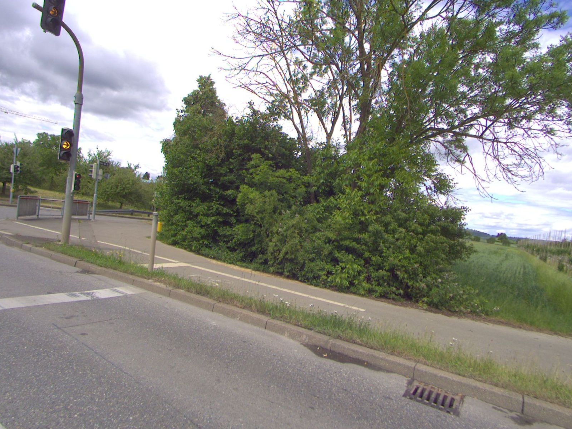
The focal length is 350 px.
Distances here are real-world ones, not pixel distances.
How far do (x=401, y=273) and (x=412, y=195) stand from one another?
2.49 metres

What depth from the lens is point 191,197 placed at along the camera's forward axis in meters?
14.5

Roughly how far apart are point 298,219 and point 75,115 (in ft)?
22.1

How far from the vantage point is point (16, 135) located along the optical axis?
40.6 meters

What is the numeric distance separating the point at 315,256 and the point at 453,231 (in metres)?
4.02

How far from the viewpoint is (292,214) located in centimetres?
1127

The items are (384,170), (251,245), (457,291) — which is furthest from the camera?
(251,245)

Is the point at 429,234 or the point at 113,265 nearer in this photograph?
the point at 113,265

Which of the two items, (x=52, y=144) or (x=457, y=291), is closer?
(x=457, y=291)

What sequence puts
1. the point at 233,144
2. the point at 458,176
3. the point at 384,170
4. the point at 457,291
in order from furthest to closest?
the point at 233,144, the point at 458,176, the point at 384,170, the point at 457,291

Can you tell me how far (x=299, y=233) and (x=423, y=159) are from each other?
5027mm

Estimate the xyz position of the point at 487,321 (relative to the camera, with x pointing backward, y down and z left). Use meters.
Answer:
(-9.02, 2.65, -5.19)

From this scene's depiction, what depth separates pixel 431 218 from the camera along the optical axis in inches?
412

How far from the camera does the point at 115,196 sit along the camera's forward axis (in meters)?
45.3

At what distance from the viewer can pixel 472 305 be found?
9742 millimetres

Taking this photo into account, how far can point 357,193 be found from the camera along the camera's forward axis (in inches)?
421

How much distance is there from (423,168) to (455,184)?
3.71 ft

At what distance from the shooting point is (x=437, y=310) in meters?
9.40

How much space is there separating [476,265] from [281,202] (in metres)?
17.4

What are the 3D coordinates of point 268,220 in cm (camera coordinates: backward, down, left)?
(-1108, 17, 56)

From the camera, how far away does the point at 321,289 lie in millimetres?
10071

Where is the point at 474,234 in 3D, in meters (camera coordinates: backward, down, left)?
(-10.82, 0.59, -5.77)

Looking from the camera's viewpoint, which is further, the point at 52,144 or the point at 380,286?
the point at 52,144
